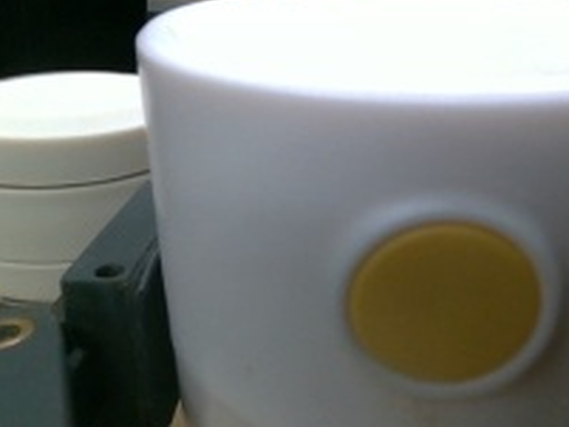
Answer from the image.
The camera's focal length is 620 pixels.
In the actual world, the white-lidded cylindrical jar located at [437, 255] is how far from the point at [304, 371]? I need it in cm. 1.8 centimeters
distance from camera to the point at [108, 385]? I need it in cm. 7.7 centimeters
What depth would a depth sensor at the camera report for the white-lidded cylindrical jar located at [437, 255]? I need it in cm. 5.1 centimeters
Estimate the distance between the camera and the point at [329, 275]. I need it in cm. 5.4 centimeters
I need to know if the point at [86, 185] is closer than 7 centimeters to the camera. no
